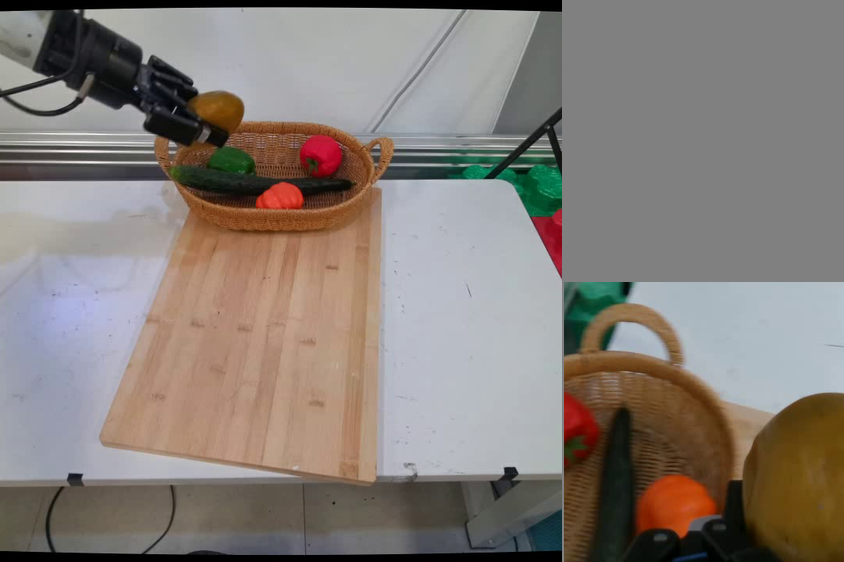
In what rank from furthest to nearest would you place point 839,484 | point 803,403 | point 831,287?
1. point 831,287
2. point 803,403
3. point 839,484

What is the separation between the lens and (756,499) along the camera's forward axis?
146 mm

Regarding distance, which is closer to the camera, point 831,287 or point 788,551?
point 788,551

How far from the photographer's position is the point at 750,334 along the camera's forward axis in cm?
65.1

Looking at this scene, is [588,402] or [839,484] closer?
[839,484]

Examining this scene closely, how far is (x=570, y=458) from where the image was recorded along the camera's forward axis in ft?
1.60

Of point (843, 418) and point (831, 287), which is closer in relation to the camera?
point (843, 418)

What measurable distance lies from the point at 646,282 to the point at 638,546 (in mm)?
650

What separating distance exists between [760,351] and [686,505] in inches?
11.67

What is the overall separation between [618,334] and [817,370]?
26.6 cm

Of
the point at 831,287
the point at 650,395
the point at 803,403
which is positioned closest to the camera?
the point at 803,403

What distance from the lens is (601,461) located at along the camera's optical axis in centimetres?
50.8

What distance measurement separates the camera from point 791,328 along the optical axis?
65.5 centimetres

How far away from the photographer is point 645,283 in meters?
0.73

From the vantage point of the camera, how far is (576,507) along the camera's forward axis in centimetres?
48.1

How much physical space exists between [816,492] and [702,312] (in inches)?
22.65

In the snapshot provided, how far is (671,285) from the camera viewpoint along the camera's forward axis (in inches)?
28.50

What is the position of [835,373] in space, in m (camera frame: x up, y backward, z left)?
(0.059, -0.600, -0.161)

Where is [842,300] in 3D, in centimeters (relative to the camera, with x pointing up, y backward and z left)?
(17.0, -68.4, -19.3)

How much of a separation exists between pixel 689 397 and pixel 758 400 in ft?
0.37

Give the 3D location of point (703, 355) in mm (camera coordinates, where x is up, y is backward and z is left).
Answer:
(85, -631, 1)

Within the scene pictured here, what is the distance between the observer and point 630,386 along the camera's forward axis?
0.53m

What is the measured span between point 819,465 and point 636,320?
1.240 feet
